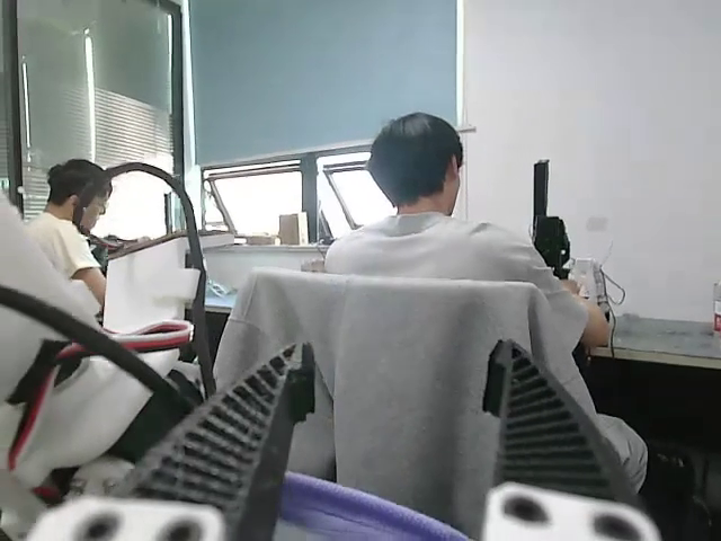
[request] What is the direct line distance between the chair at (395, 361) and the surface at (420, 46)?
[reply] 1.87 m
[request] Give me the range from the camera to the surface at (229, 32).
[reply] 2.77 m
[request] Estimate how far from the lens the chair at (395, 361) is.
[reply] 0.58 m
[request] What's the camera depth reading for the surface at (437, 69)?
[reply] 2.09 m
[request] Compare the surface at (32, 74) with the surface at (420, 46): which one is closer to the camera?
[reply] the surface at (420, 46)
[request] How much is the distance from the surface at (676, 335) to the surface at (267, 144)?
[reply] 2.00 m
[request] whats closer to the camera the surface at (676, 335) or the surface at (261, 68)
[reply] the surface at (676, 335)
